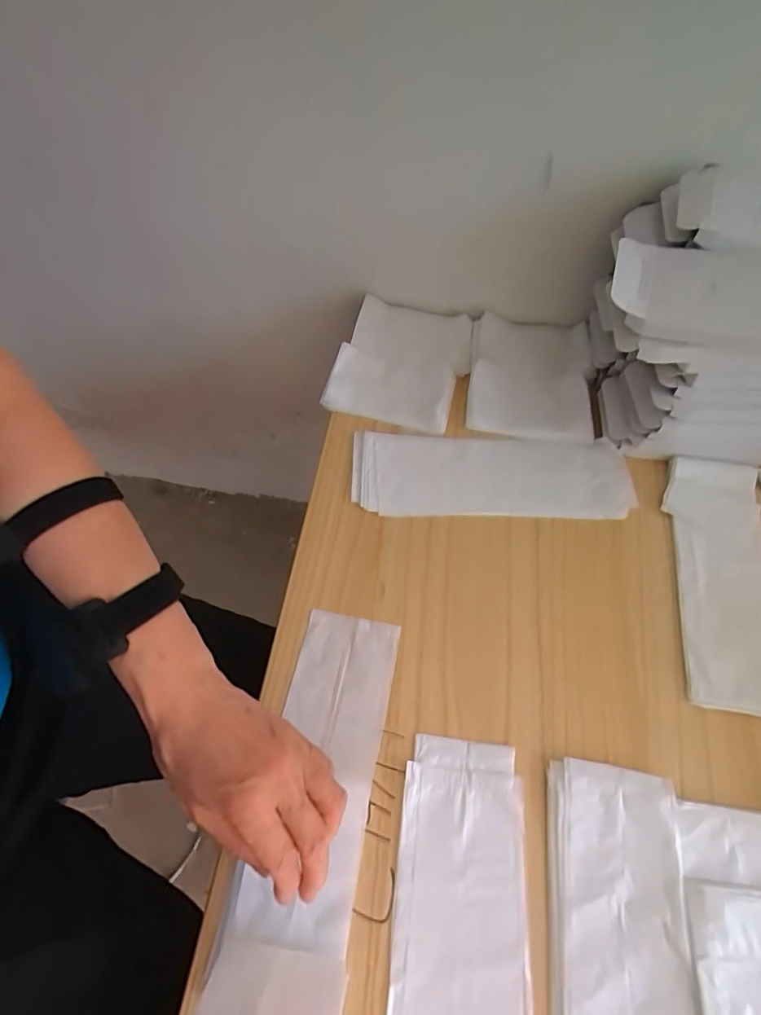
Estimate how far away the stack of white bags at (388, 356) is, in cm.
56.8
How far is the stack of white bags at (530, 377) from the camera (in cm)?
56.2
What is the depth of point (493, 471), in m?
0.506
